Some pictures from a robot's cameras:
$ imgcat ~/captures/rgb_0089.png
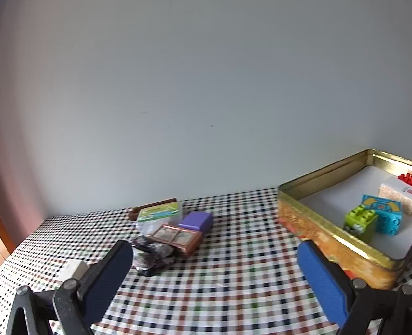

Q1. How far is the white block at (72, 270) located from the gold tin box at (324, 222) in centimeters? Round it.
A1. 32cm

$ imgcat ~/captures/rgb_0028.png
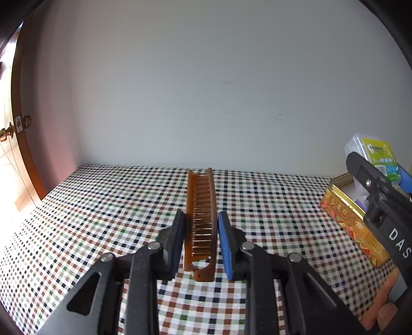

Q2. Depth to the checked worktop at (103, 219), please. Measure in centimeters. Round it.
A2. 30cm

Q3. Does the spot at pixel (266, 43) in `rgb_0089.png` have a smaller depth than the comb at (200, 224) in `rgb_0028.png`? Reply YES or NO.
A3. NO

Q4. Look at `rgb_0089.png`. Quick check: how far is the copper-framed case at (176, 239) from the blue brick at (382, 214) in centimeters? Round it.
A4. 27cm

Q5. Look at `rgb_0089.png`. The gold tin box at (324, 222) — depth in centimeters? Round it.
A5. 18cm

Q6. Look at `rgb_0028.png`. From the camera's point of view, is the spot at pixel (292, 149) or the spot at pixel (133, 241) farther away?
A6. the spot at pixel (292, 149)

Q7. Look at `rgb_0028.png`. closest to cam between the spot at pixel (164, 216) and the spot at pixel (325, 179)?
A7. the spot at pixel (164, 216)

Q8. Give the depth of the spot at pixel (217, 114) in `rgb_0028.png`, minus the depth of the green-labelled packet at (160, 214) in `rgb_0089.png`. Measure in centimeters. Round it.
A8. 9cm

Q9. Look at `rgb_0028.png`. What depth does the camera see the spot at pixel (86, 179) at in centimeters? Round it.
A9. 43cm

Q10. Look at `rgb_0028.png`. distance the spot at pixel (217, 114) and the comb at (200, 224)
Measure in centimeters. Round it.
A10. 34cm

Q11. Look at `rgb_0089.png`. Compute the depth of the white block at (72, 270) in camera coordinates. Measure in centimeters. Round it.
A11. 20cm

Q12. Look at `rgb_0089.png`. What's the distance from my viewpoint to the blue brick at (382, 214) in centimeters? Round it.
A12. 16cm

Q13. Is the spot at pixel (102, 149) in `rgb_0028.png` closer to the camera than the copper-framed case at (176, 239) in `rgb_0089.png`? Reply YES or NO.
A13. NO

